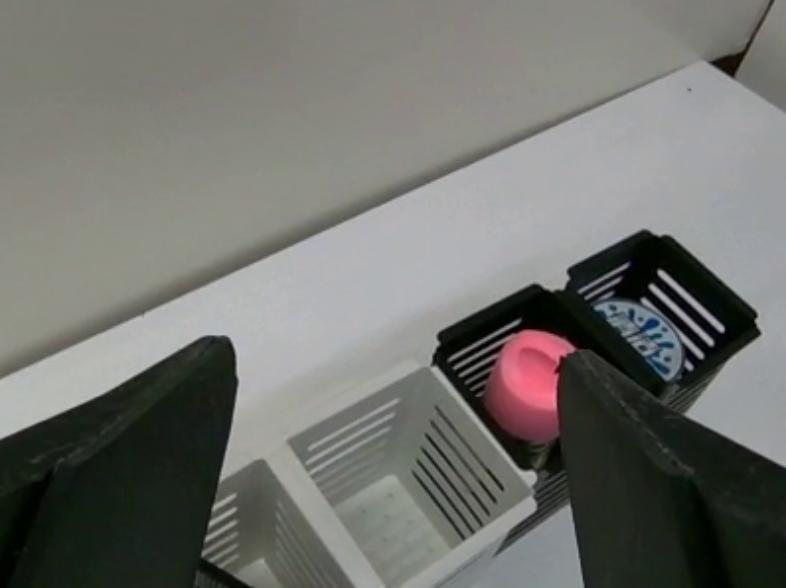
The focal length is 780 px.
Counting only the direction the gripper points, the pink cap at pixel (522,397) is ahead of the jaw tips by 8.9 centimetres.
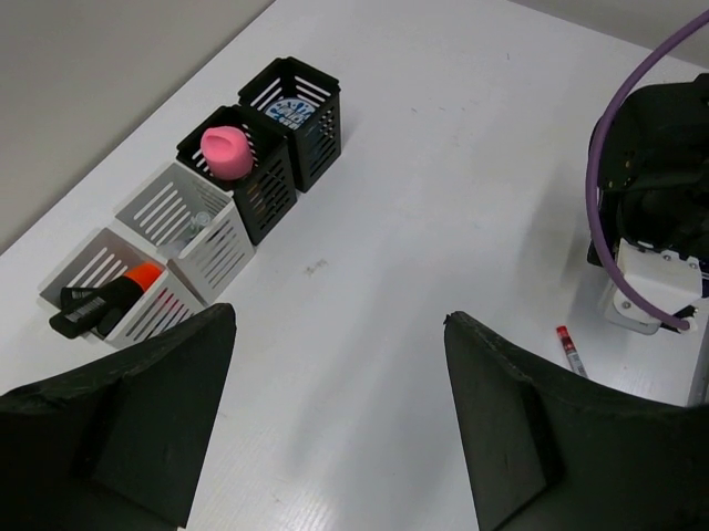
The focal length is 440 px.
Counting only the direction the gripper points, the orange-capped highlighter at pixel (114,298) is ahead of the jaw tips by 12.5 centimetres.
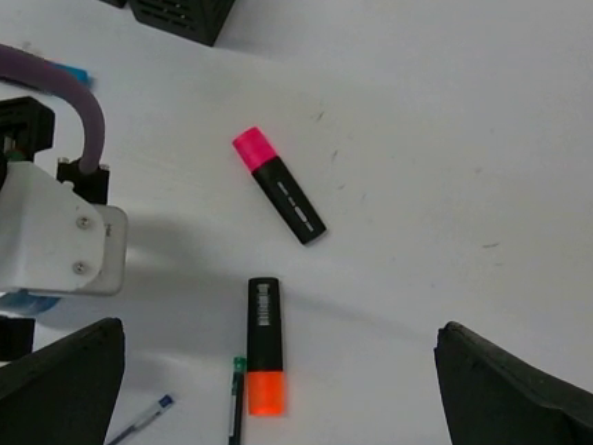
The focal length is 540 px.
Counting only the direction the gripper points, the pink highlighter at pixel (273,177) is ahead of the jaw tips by 25.3 centimetres.
